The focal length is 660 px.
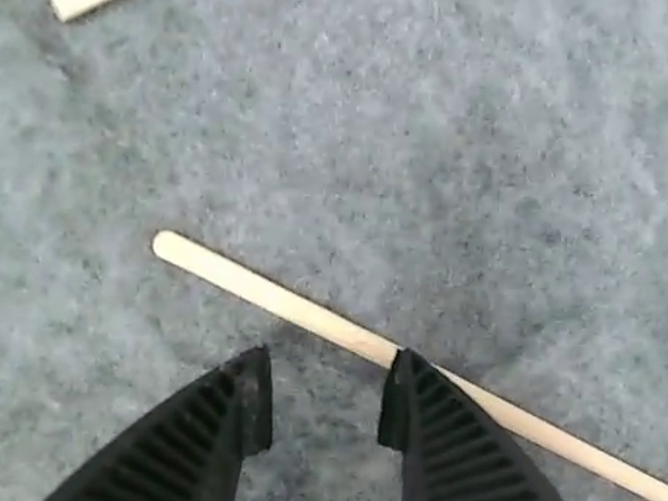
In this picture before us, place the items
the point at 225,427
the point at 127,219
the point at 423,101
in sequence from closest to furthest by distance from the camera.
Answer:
1. the point at 225,427
2. the point at 127,219
3. the point at 423,101

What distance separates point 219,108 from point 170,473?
0.076 meters

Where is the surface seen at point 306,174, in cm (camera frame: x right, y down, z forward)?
(-0.6, -1.7, 14.3)

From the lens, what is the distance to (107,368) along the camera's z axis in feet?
0.419

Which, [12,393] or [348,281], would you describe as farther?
[348,281]

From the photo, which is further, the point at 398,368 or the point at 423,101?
the point at 423,101

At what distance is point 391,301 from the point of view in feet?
0.489

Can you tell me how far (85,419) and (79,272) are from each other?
0.028 m

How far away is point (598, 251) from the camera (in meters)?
0.169

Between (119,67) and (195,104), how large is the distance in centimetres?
1.6

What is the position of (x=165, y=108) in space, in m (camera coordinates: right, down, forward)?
(-0.034, -0.029, 0.134)

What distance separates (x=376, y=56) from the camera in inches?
5.91

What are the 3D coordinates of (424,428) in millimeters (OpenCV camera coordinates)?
(15, 29, 107)

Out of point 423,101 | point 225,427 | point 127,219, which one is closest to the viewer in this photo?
point 225,427

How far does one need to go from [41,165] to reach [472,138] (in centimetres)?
9.5

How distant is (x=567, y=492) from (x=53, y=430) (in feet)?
0.394

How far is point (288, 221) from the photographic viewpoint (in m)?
0.142

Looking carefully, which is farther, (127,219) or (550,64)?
(550,64)

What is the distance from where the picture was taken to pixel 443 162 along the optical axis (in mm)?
155

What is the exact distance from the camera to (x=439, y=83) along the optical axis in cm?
15.5

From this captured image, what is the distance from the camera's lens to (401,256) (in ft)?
0.493

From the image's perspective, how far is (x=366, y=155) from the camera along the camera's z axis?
14.8cm

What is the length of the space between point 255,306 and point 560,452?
84 mm
